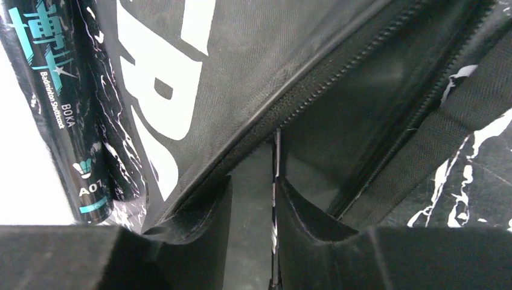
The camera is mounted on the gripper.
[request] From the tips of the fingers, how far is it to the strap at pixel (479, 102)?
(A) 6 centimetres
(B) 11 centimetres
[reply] B
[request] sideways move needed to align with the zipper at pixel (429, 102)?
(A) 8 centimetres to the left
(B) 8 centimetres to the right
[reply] B
